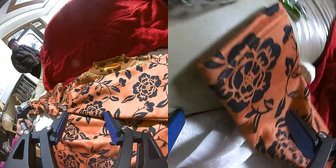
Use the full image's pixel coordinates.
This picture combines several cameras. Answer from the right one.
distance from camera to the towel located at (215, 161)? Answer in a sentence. The depth is 94 millimetres.
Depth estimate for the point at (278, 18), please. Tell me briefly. Close to 117 millimetres.
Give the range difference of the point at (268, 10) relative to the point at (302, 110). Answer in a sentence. That's about -59 millimetres.
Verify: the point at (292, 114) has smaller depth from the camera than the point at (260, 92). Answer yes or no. Yes.
